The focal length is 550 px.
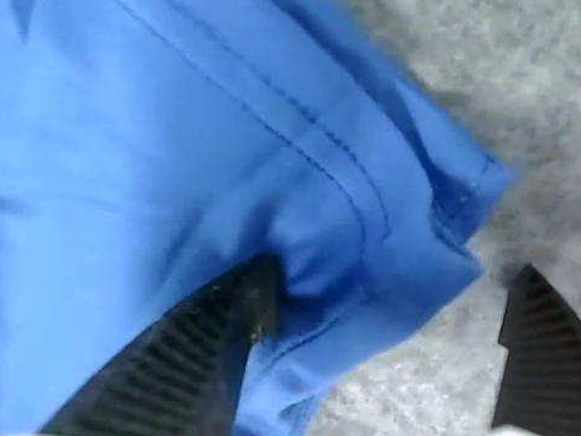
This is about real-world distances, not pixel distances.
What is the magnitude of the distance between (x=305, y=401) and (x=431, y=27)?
0.09 metres

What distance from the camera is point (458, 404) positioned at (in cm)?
12.8

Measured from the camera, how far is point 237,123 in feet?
0.38

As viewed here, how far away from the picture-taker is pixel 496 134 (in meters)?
0.11

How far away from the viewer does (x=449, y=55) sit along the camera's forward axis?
0.11 m

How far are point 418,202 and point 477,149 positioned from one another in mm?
16

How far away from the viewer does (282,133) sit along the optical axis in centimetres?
11.3

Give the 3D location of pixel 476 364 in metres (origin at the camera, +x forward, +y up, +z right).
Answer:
(0.124, -0.033, 0.042)

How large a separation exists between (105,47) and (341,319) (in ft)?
0.25

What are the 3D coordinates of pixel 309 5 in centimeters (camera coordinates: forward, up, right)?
(10.7, 4.1, 0.4)

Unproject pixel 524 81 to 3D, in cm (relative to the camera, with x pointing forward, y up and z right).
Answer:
(10.5, 2.6, 4.5)

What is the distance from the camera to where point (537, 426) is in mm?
82

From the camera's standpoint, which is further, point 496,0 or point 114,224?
point 114,224

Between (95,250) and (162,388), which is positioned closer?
(162,388)

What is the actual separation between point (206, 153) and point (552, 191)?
7.1 cm

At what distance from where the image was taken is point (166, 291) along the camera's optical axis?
13.0cm

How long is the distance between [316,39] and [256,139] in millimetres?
24

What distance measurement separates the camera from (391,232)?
11.3cm

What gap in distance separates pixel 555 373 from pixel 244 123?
0.07 m

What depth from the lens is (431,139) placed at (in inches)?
4.23
